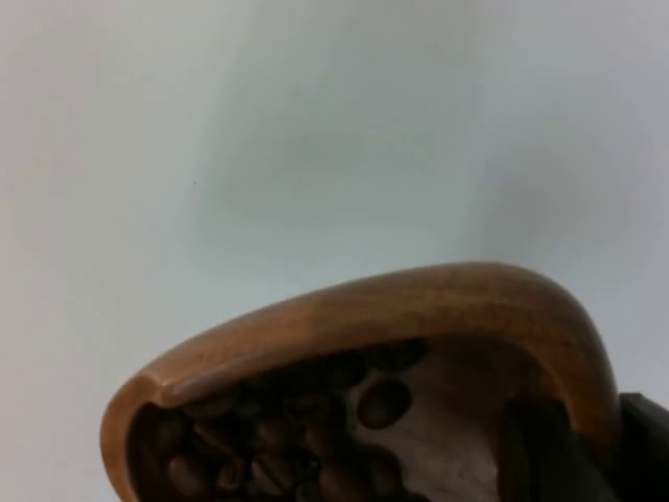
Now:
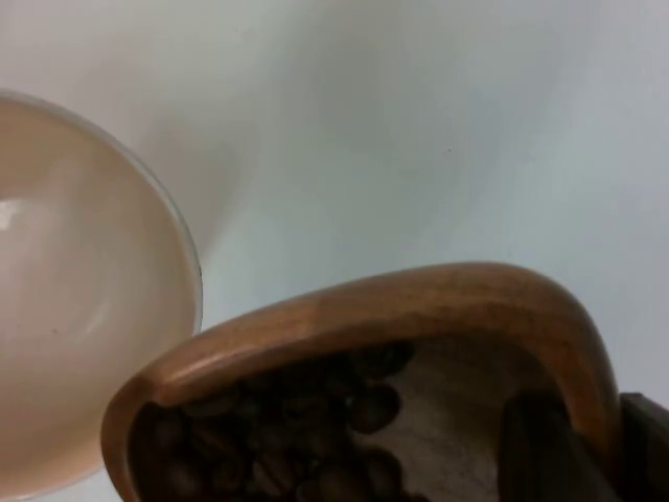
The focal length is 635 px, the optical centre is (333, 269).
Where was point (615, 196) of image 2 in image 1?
[444, 178]
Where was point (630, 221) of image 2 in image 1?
[477, 205]
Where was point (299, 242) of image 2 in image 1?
[23, 370]
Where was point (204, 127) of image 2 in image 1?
out of view
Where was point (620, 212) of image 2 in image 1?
[458, 198]
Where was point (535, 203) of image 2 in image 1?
[334, 221]
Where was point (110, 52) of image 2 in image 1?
out of view
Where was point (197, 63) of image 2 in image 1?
out of view
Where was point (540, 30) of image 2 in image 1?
out of view
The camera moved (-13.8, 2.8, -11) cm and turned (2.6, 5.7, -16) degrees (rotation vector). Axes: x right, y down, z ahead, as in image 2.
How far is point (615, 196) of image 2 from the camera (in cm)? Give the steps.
In image 1: (444, 178)
Lens distortion: small
Corrected for the turn = (444, 178) rotated by (-2.6, -5.7, 16) degrees = (397, 233)
Disparity in x = 397 - 615 = -218 px
Pixels from centre = 397 - 333 = 64 px
Depth = (focal length * move right - pixels from centre * move ahead) / disparity = (635 * (-13.8) - 64 * (-11)) / (-218) = (-8763 - (-704)) / (-218) = -8059 / (-218) = 37.0 cm
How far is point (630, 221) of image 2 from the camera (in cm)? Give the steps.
In image 1: (477, 205)
Lens distortion: small
Corrected for the turn = (477, 205) rotated by (-2.6, -5.7, 16) degrees = (420, 267)
Disparity in x = 420 - 630 = -210 px
Pixels from centre = 420 - 333 = 87 px
Depth = (focal length * move right - pixels from centre * move ahead) / disparity = (635 * (-13.8) - 87 * (-11)) / (-210) = (-8763 - (-957)) / (-210) = -7806 / (-210) = 37.2 cm
